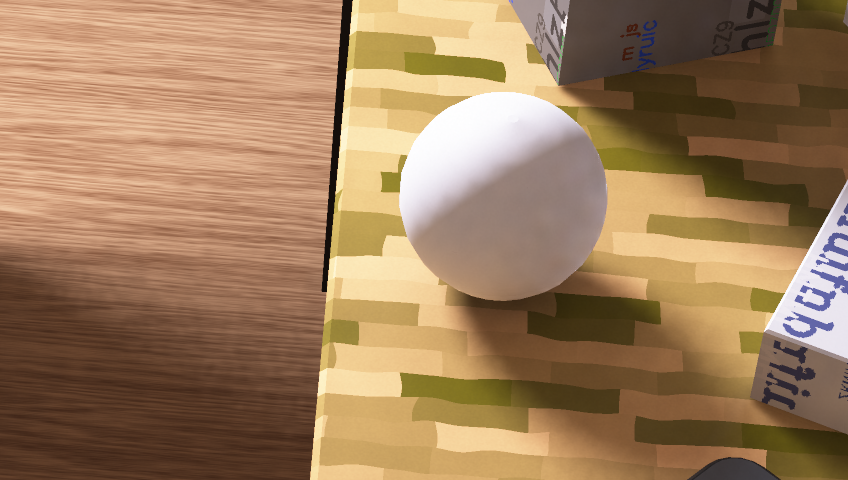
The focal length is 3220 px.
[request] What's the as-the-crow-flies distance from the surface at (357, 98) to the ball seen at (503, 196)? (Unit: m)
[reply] 0.108 meters
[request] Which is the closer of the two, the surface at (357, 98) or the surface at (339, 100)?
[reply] the surface at (357, 98)
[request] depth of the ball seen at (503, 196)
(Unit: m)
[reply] 0.848 meters
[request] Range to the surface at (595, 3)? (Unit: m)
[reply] 0.935 meters
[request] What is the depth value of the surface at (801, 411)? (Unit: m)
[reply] 0.862 meters
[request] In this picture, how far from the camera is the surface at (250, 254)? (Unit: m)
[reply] 1.844 meters
